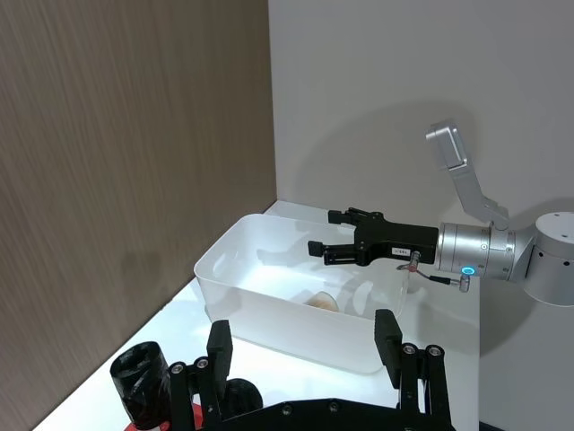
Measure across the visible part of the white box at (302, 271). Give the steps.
True span ≈ 21.8 cm
Opposite edges: (280, 350), (316, 224)
Apparent span = √((316 - 280)² + (350 - 224)²) = 131 px
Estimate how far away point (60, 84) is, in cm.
39.2
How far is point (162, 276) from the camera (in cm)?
60.6
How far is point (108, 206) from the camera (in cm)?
47.9
